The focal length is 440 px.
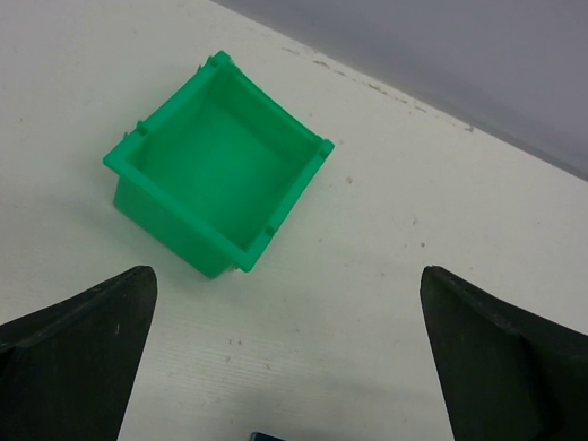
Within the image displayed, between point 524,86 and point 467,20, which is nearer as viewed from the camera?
point 467,20

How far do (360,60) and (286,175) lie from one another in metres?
0.234

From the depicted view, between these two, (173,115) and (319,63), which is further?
(319,63)

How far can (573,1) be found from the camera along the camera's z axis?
481 mm

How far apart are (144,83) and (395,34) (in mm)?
312

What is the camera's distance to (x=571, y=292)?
0.575 meters

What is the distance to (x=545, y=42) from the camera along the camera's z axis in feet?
1.733

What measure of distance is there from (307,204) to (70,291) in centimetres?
22.3

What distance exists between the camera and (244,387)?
349 mm

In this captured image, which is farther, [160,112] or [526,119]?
[526,119]

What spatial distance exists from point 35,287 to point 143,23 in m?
0.276

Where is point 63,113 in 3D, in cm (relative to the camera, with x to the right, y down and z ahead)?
(-19.1, -8.9, 37.1)

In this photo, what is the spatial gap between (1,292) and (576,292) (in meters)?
0.646

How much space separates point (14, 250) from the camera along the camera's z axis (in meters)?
0.317

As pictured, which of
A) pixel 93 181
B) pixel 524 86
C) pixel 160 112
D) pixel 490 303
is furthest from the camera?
pixel 524 86

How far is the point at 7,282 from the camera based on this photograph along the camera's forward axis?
308 millimetres

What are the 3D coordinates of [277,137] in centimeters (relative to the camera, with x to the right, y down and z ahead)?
(-1.6, -8.0, 42.9)

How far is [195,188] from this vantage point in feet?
1.298

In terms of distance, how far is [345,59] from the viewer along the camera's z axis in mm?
561

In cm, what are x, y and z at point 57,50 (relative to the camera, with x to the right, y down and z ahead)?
(-20.7, -14.9, 39.0)

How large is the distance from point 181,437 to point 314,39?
1.516ft

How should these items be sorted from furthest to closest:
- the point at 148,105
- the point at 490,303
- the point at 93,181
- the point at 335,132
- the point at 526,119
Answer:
the point at 526,119
the point at 335,132
the point at 148,105
the point at 93,181
the point at 490,303

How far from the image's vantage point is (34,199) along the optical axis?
0.336 metres
